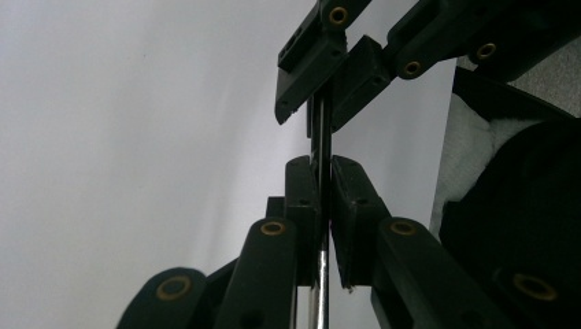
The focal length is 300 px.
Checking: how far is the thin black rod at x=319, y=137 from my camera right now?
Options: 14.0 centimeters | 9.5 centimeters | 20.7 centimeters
9.5 centimeters

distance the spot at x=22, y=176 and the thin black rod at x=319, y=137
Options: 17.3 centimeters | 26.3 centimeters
17.3 centimeters

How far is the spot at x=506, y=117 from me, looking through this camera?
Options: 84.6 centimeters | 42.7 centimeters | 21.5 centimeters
42.7 centimeters

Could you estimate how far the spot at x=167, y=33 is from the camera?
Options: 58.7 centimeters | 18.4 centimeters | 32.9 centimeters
18.4 centimeters

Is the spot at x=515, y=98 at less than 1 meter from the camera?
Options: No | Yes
Yes

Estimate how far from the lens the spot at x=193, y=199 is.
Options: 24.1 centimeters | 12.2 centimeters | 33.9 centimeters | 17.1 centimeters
17.1 centimeters

